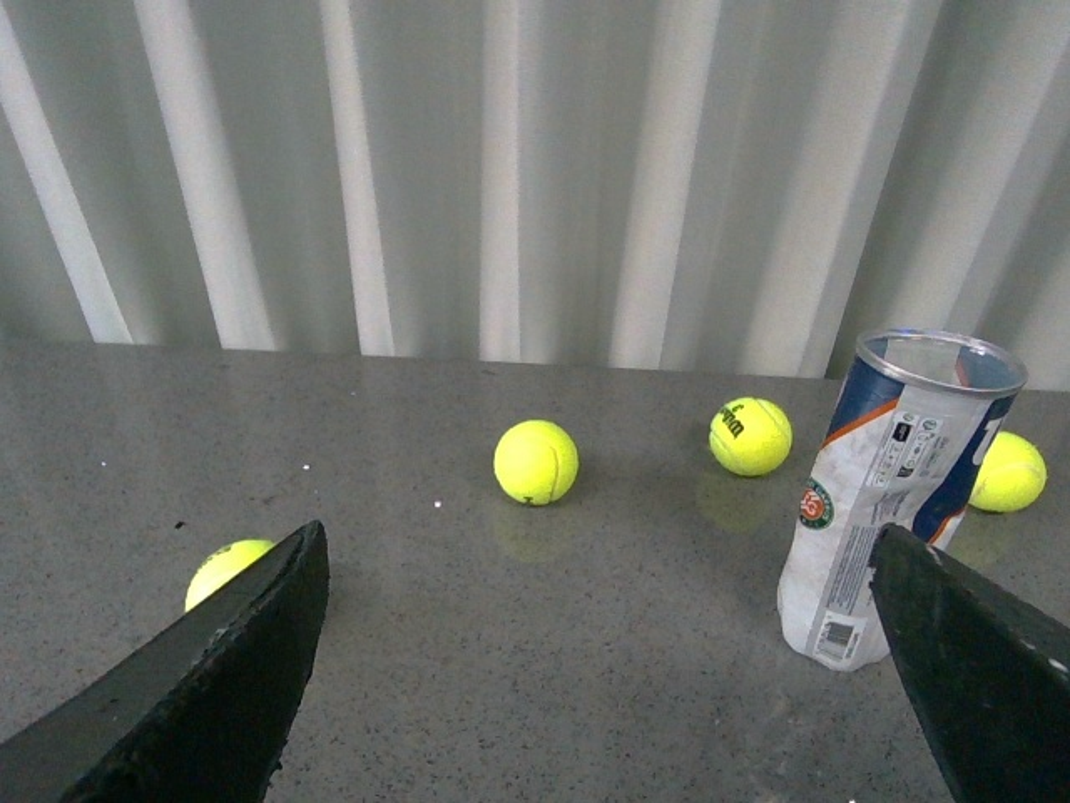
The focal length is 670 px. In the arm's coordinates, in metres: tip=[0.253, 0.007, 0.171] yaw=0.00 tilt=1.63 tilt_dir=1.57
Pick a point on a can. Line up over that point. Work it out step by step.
Can: at (886, 501)
Spot straight below the gripper: below the image
Offset right in the image ≈ 0.179 m
Offset up in the image ≈ 0.205 m
Image right, in the arm's axes = (cos(yaw), sin(yaw)) = (cos(0.00), sin(0.00)) = (1.000, 0.000)
Image up, in the arm's axes = (-sin(yaw), cos(yaw)) = (0.000, 1.000)
Move = offset right · image right + offset up · image up = 0.179 · (1.000, 0.000) + 0.205 · (0.000, 1.000) = (0.179, 0.205) m
Target = tip + move = (0.253, 0.007) + (0.179, 0.205) = (0.432, 0.212) m
Distance to move = √(0.179² + 0.205²) = 0.272 m
Lined up to begin with (within 0.02 m)? 0.272 ≥ 0.02, so no
